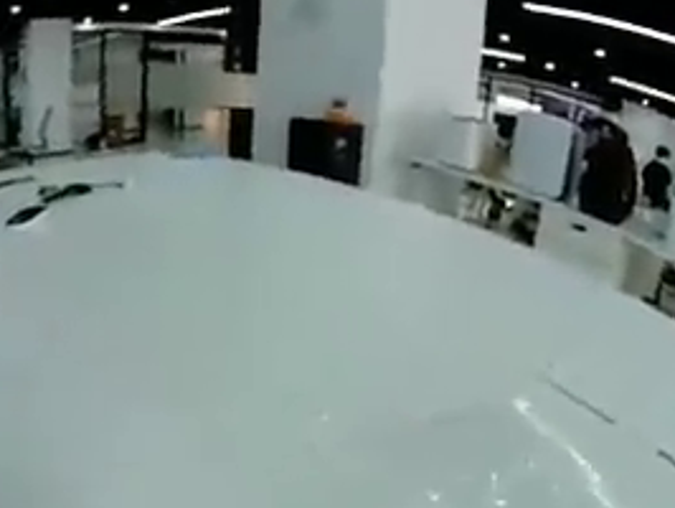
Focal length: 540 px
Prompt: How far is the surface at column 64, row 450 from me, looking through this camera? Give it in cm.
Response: 30.0cm

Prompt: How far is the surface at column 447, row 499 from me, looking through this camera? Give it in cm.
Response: 32.1cm

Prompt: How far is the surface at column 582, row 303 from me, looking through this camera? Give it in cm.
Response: 85.2cm

